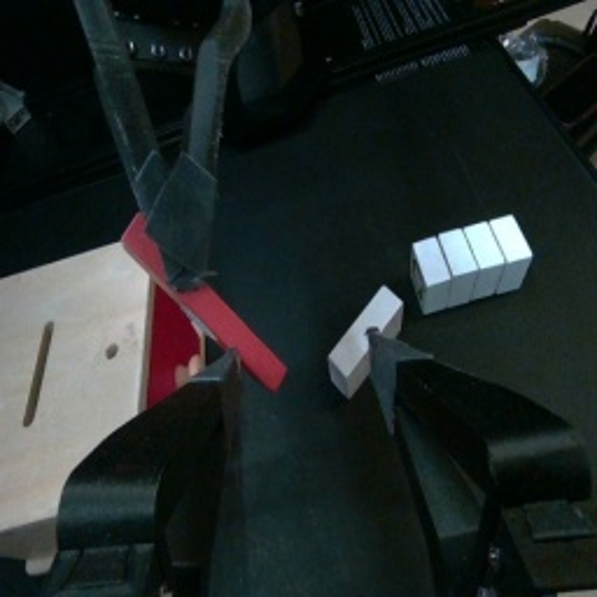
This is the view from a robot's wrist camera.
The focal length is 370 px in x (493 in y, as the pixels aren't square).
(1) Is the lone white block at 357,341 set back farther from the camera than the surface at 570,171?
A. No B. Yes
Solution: A.
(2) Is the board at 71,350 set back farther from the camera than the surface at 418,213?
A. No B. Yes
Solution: A.
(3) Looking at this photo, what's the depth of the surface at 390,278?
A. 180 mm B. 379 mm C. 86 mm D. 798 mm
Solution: B.
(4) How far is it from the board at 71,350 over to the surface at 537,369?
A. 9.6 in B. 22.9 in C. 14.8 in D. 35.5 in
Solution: C.
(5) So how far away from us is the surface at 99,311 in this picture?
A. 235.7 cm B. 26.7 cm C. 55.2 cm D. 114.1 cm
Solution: B.
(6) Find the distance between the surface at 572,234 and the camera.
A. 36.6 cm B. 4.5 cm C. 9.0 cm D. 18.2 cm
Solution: A.
